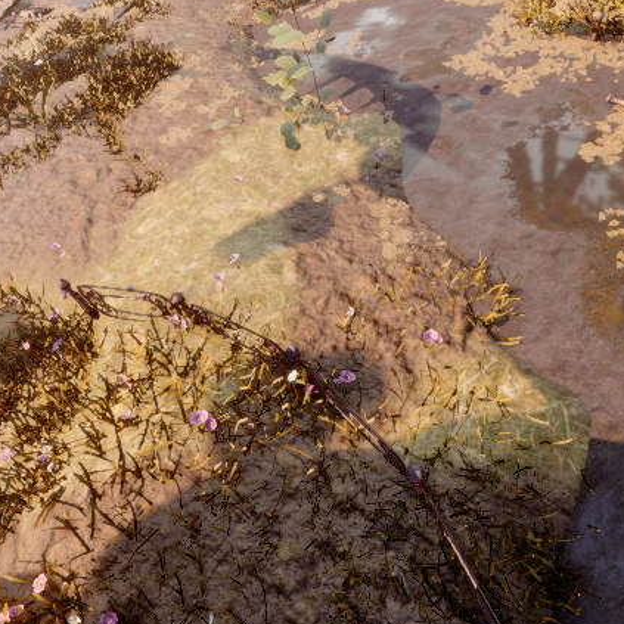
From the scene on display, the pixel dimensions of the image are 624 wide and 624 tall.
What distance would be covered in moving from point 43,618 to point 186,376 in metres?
2.73

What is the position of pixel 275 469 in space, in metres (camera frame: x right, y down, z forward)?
(-0.37, 1.73, 5.42)

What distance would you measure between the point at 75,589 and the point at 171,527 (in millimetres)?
979

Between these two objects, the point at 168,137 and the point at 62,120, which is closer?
the point at 168,137

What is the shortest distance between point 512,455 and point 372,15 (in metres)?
13.8

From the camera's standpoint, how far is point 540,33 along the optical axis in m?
11.0

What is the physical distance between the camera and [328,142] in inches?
397

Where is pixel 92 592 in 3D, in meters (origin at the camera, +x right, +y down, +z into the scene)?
(-2.14, 2.78, 5.18)

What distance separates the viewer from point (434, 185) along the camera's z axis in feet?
28.6

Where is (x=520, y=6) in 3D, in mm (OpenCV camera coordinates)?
(5734, -8414, 11965)

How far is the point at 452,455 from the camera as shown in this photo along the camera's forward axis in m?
5.15

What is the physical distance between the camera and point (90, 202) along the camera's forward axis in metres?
10.2

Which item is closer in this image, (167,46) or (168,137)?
(168,137)

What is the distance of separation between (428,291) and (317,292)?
1.74m

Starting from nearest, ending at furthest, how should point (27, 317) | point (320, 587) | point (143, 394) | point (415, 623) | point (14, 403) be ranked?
point (415, 623)
point (320, 587)
point (143, 394)
point (14, 403)
point (27, 317)

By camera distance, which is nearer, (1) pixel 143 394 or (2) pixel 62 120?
(1) pixel 143 394

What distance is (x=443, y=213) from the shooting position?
821cm

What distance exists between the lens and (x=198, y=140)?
35.3 feet

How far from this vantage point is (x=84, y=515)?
5570 millimetres

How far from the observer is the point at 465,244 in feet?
25.1

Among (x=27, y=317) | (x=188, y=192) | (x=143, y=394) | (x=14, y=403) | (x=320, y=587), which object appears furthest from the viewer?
(x=188, y=192)

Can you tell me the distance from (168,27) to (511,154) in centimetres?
1234

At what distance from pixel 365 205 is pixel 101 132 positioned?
7244 millimetres
